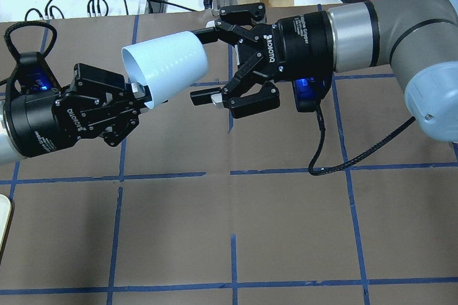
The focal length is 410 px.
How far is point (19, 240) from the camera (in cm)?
84.3
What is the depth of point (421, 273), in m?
0.775
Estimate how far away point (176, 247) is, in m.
0.825
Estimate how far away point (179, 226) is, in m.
0.837
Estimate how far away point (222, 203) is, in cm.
85.9
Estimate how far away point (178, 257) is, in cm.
81.2
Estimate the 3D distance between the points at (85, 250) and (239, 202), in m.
0.328
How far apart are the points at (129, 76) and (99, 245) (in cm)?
43.6
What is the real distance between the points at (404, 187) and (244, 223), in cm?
34.1
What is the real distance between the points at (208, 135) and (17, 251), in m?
0.468
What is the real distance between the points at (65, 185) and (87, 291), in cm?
24.0
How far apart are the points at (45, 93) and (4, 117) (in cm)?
5.4
